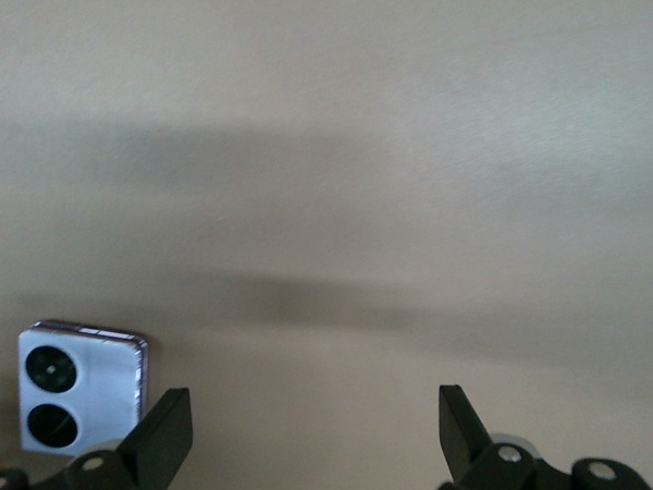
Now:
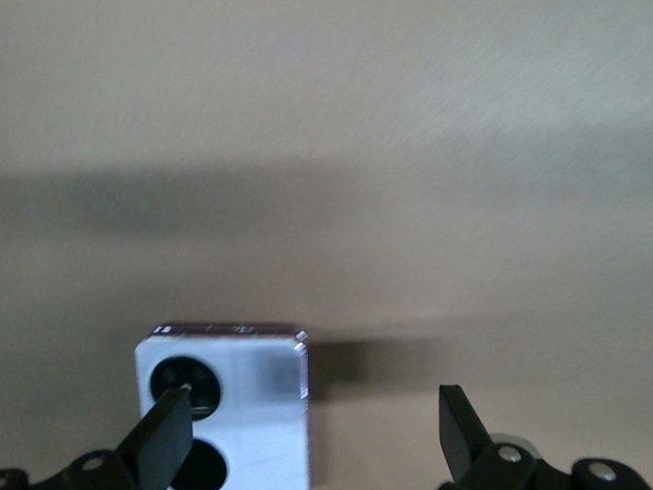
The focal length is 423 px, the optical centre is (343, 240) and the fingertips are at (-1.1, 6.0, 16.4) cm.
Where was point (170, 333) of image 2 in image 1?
[46, 328]
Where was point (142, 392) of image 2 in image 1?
[20, 368]
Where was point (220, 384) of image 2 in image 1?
[76, 370]
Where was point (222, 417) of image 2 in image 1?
[75, 393]
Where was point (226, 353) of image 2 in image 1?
[83, 349]
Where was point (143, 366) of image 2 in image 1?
[22, 349]
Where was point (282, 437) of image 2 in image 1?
[119, 412]
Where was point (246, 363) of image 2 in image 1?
[96, 358]
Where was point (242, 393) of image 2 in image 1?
[92, 378]
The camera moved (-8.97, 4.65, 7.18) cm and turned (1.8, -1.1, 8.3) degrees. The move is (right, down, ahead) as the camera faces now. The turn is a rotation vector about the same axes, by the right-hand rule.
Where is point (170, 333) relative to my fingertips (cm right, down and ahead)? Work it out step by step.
Match in image 1: (46, 328)
Lens distortion: small
Without the rotation = (46, 328) rotated by (-1.8, 1.1, -8.3) degrees = (72, 382)
Disparity in x = 72 - 170 = -98 px
Pixels from centre = 72 - 343 = -271 px
Depth = (focal length * move right - pixels from centre * move ahead) / disparity = (423 * (-8.97) - (-271) * 7.18) / (-98) = (-3794.31 - (-1945.78)) / (-98) = -1848.53 / (-98) = 18.9 cm
Right of the camera = (x - centre x) * depth / focal length = (170 - 343) * 18.9 / 423 = -7.7 cm
Down from the camera = (y - centre y) * depth / focal length = (333 - 240) * 18.9 / 423 = 4.2 cm
From the fingertips = (right, down, depth) - fingertips = (-7.7, 4.2, 18.9) - (-1.1, 6.0, 16.4) = (-6.6, -1.8, 2.5) cm
Between the fingers? no
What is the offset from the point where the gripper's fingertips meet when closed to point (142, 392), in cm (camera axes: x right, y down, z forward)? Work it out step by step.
Match in image 1: (20, 368)
Lens distortion: small
Without the rotation = (20, 368) rotated by (-1.8, 1.1, -8.3) degrees = (52, 426)
Disparity in x = 52 - 142 = -90 px
Pixels from centre = 52 - 343 = -291 px
Depth = (focal length * move right - pixels from centre * move ahead) / disparity = (423 * (-8.97) - (-291) * 7.18) / (-90) = (-3794.31 - (-2089.38)) / (-90) = -1704.93 / (-90) = 18.9 cm
Right of the camera: about -9.1 cm
Down from the camera: about 6.9 cm
From the fingertips = (right, down, depth) - fingertips = (-9.1, 6.9, 18.9) - (-1.1, 6.0, 16.4) = (-8.0, 0.9, 2.5) cm
Between the fingers? no
